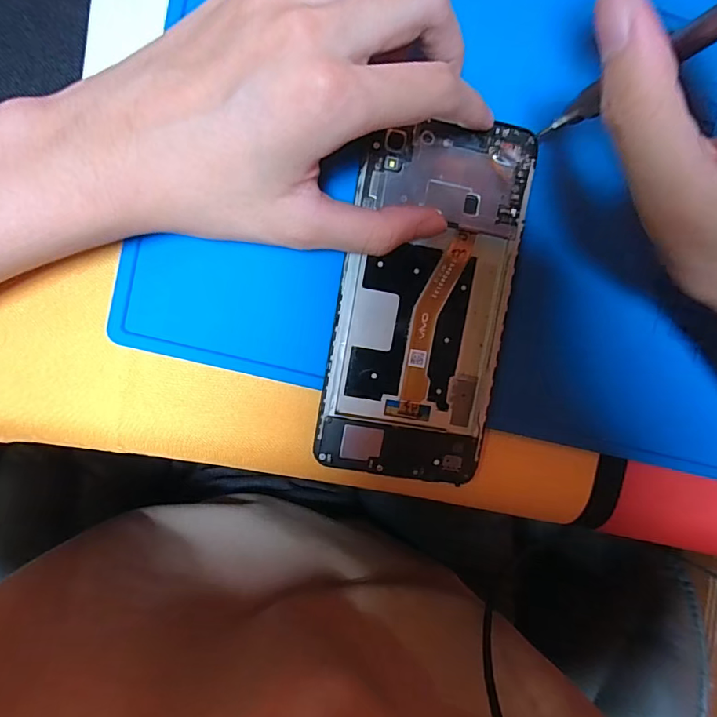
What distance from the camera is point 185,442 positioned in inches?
7.76

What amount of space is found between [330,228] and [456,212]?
0.184ft

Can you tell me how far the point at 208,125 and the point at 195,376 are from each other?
3.73 inches

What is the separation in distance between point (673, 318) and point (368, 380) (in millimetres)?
141

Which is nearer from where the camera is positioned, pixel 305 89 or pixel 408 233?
pixel 305 89

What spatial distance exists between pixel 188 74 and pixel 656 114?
0.135 meters

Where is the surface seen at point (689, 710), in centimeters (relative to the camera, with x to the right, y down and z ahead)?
(30.7, 32.6, 41.2)

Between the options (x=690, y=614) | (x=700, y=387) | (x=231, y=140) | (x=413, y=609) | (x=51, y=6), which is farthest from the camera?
(x=690, y=614)

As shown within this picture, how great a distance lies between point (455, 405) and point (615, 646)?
42.3cm

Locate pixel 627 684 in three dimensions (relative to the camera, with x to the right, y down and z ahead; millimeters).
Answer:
(260, 316, 433)

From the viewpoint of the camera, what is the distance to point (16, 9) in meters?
0.179

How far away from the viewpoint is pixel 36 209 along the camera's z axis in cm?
14.6

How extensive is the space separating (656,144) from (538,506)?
6.45 inches

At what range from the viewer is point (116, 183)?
150 millimetres

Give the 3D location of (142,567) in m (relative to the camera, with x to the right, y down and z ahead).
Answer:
(-0.148, 0.143, 0.314)

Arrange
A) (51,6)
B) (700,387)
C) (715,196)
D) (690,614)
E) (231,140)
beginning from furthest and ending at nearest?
(690,614), (700,387), (51,6), (231,140), (715,196)

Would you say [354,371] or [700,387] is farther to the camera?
[700,387]

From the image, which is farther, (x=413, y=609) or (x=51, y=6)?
(x=413, y=609)

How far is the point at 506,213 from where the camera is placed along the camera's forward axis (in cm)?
19.6

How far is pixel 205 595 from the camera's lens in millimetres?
316

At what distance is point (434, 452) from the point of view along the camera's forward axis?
0.647 feet

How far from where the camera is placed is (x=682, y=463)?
0.219 metres

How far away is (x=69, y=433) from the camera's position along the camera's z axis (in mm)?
194
